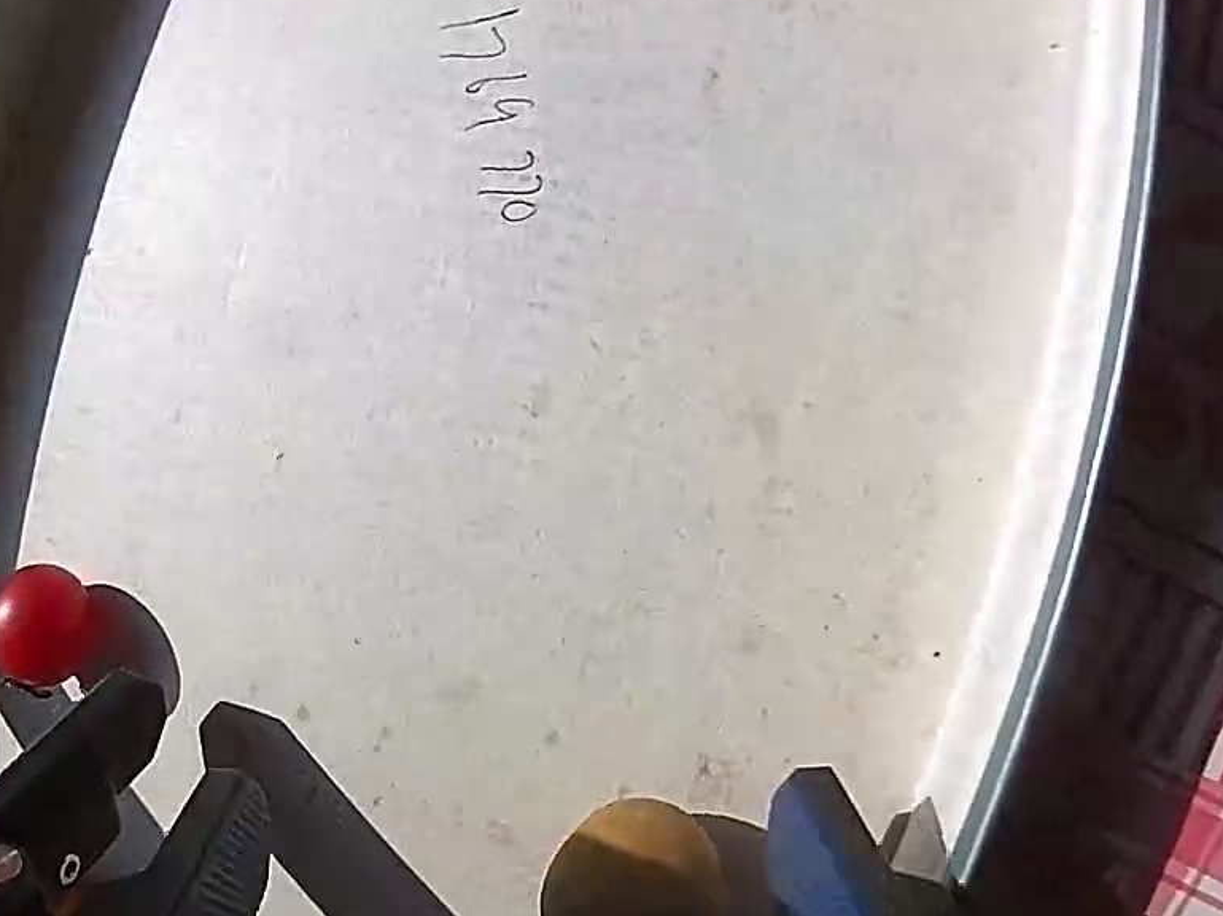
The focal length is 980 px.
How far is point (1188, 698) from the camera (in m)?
0.120
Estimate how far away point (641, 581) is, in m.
0.141
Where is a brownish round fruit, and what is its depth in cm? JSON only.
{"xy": [632, 894], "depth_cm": 12.0}
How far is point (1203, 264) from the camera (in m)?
0.118
